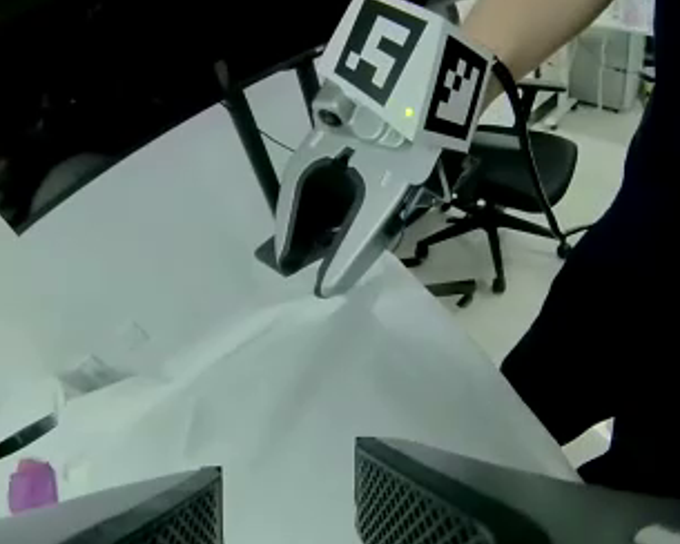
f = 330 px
camera to the surface at (382, 79) distance pls
(in centimetres) Return JSON.
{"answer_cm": 17}
How much distance separates the camera from the surface at (259, 270)? (in centimetres) Return JSON.
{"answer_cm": 124}
Is the surface at (447, 253) more distant from the camera than 300 centimeters? Return JSON.
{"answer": false}
So how far away from us is the surface at (478, 195) in this picture? (in centimetres) Return JSON.
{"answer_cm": 110}
